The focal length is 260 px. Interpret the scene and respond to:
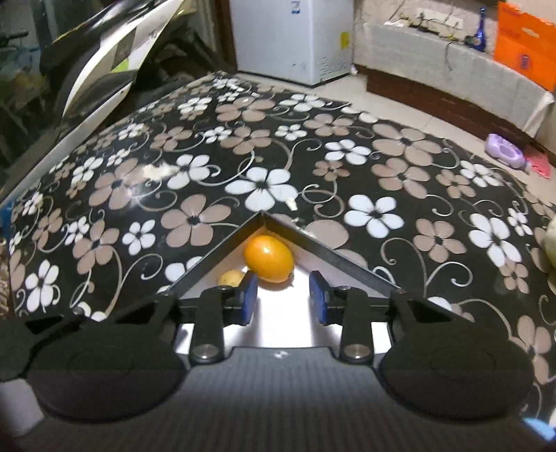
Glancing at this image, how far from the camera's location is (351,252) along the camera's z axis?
0.216m

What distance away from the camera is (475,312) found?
0.527 feet

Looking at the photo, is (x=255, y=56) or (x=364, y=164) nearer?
(x=364, y=164)

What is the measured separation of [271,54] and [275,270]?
6.333 ft

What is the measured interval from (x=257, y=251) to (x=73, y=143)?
0.979 metres

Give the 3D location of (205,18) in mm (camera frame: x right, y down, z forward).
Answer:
(-667, -1697, 1702)

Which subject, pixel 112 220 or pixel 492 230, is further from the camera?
pixel 112 220

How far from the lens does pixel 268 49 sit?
1.647m

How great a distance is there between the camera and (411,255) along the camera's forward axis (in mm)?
207

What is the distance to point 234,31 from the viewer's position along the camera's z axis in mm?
1725

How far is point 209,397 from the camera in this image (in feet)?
0.131

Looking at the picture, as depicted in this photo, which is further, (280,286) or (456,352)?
(280,286)

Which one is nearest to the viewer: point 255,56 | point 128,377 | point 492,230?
point 128,377

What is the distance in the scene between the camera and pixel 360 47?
170.9cm

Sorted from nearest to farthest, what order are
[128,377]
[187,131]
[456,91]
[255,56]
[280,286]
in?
1. [128,377]
2. [280,286]
3. [187,131]
4. [456,91]
5. [255,56]

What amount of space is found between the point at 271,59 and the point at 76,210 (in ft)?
6.031

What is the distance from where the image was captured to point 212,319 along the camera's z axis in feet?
0.242

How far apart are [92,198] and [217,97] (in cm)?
31.1

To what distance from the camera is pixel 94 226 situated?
25.3 centimetres

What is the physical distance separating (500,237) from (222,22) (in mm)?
2322

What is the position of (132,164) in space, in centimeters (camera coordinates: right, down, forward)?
(-22.4, -7.4, 33.5)

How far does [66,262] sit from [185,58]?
1.256 metres

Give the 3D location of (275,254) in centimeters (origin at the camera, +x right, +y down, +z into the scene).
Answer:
(-0.5, 2.9, 18.1)
